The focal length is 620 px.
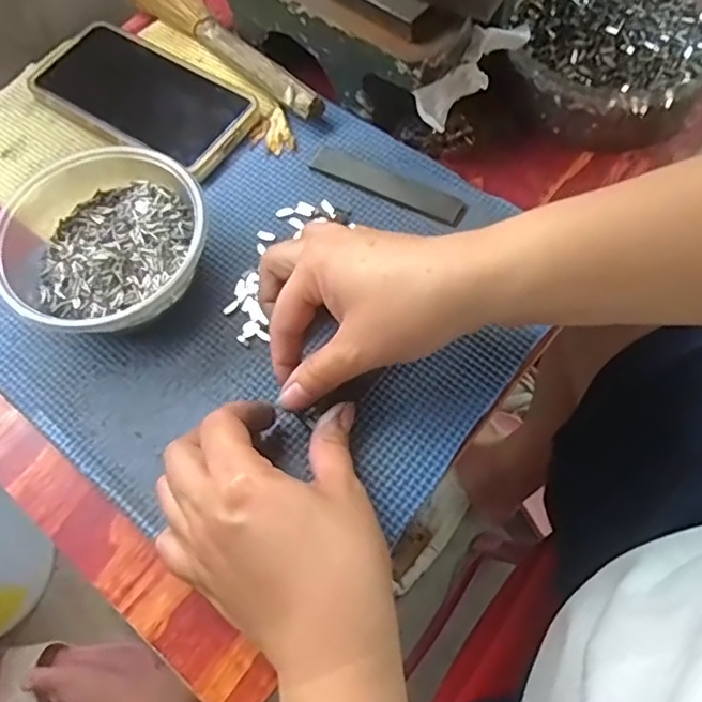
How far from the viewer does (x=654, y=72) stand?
1.227 ft

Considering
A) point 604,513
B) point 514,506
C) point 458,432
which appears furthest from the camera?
point 514,506

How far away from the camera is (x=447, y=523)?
41.15 inches

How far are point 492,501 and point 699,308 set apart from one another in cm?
59.1

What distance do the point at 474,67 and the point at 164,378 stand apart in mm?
265

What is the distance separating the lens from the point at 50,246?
1.194ft

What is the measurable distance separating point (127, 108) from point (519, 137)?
26.1 centimetres

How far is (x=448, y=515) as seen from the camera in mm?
1049

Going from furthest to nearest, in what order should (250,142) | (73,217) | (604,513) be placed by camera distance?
(604,513), (250,142), (73,217)

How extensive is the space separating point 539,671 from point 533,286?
9.16 inches

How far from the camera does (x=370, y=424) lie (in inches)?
12.56

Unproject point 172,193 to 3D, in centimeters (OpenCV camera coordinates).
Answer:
(-10.3, -9.1, 35.9)

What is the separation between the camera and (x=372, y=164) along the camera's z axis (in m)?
0.397

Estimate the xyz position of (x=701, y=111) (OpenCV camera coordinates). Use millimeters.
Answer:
(232, -158, 410)

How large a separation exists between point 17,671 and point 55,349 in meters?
0.710

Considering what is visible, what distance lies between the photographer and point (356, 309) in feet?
0.900

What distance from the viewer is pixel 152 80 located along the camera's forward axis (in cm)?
42.4

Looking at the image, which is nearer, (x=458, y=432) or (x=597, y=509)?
(x=458, y=432)

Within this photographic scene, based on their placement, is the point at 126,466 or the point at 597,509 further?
the point at 597,509

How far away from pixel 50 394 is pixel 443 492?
814 millimetres

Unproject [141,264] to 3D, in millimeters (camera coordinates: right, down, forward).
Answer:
(-118, -48, 348)

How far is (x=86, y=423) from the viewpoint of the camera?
0.335 m

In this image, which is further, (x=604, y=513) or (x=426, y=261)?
(x=604, y=513)
